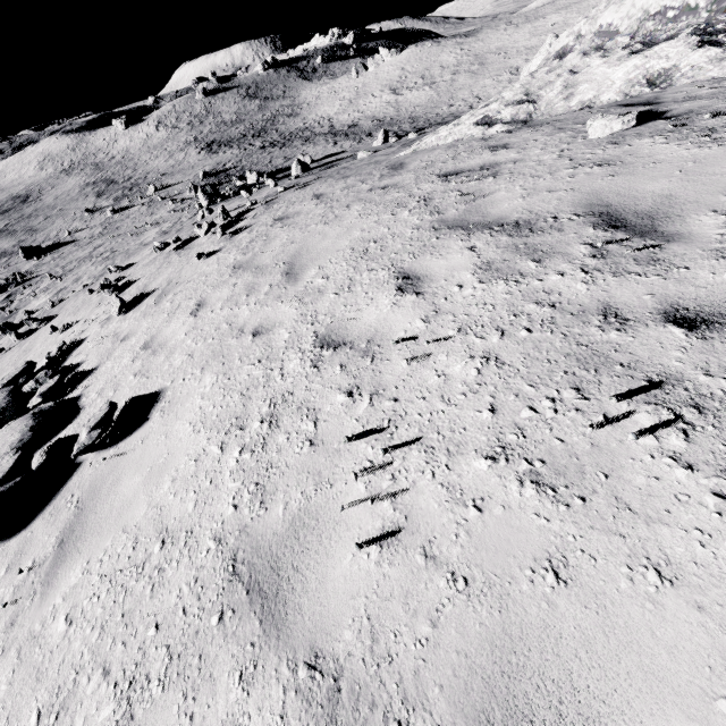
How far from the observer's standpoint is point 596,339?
243 cm

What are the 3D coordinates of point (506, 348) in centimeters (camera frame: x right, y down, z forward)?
(106, -10, 267)

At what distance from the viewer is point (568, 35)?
7.97m

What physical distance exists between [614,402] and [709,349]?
2.35 feet

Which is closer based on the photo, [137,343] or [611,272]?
[611,272]

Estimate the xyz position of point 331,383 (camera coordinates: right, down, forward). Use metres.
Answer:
(-0.28, 0.19, 3.28)

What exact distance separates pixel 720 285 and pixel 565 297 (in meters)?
0.88

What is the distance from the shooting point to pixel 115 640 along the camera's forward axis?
2.47 metres

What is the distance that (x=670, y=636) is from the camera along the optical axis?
1343mm

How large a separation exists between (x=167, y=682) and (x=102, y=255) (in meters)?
27.3

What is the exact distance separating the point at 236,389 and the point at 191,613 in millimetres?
2121

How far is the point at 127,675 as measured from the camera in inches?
88.5

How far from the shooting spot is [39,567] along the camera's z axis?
341cm

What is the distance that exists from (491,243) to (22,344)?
50.5 feet

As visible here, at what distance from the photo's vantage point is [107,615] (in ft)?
8.69

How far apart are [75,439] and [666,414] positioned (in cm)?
643

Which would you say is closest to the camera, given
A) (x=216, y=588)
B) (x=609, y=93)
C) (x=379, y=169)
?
(x=216, y=588)

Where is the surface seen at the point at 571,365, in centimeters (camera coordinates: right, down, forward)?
(135, 2, 235)

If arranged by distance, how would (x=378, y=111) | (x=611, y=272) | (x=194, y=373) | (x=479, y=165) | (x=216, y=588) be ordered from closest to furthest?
1. (x=216, y=588)
2. (x=611, y=272)
3. (x=194, y=373)
4. (x=479, y=165)
5. (x=378, y=111)

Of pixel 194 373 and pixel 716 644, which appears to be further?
pixel 194 373

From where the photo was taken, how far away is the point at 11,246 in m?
44.7

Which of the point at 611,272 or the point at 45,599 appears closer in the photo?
the point at 611,272

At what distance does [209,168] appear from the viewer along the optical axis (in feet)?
170
